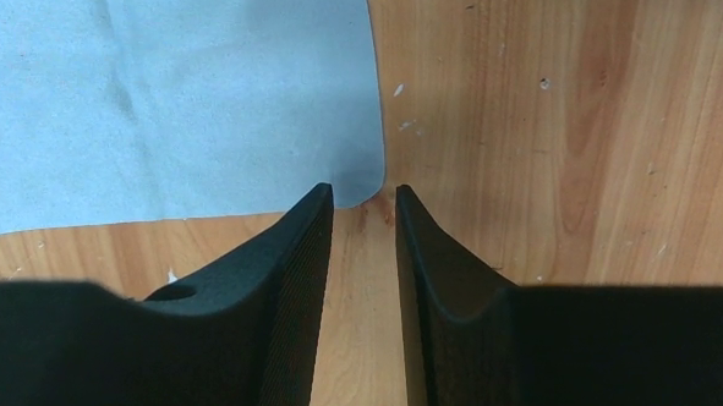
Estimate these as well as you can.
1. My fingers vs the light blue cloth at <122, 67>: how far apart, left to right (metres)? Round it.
0.06m to the left
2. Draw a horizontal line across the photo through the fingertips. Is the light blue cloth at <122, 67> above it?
yes
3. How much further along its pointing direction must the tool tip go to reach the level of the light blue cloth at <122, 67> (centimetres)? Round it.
2cm
